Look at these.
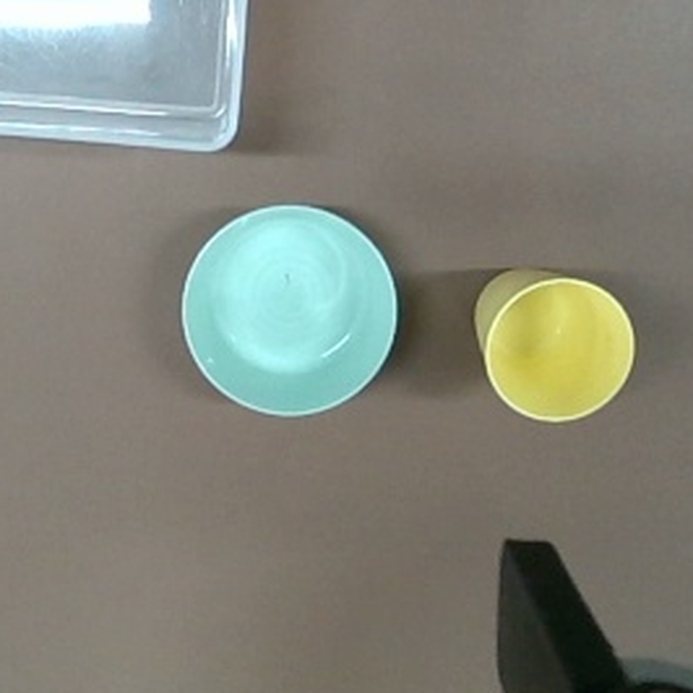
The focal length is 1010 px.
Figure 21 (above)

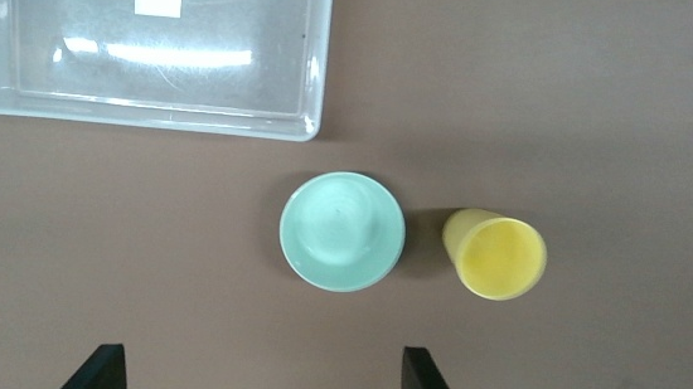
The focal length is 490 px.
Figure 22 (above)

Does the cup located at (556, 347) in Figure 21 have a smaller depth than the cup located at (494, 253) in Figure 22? No.
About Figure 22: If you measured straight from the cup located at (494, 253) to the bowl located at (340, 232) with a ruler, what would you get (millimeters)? 155 mm.
